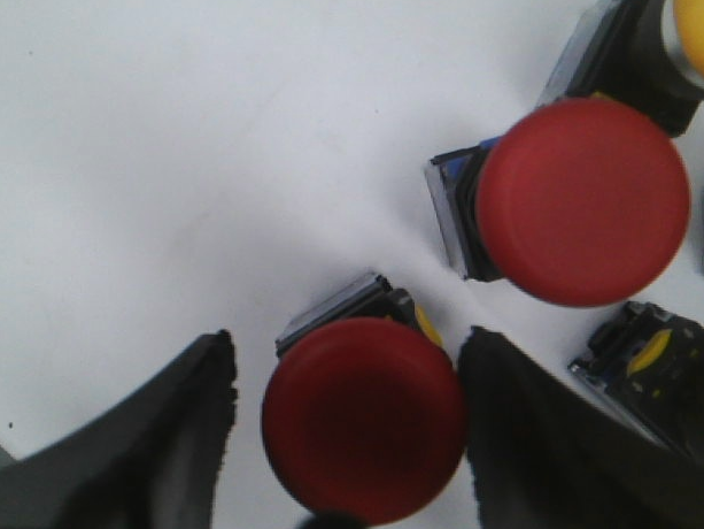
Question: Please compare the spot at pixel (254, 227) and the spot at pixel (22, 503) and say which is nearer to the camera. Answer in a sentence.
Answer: Of the spot at pixel (254, 227) and the spot at pixel (22, 503), the shallower in depth is the spot at pixel (22, 503).

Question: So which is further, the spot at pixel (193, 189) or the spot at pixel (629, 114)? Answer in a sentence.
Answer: Between the spot at pixel (193, 189) and the spot at pixel (629, 114), the greater distance from the camera belongs to the spot at pixel (193, 189).

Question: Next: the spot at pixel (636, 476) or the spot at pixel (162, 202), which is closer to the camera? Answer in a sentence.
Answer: In the comparison between the spot at pixel (636, 476) and the spot at pixel (162, 202), the closer to the camera is the spot at pixel (636, 476).

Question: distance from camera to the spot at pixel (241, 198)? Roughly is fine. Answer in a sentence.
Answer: The estimated depth of the spot at pixel (241, 198) from the camera is 176 mm.

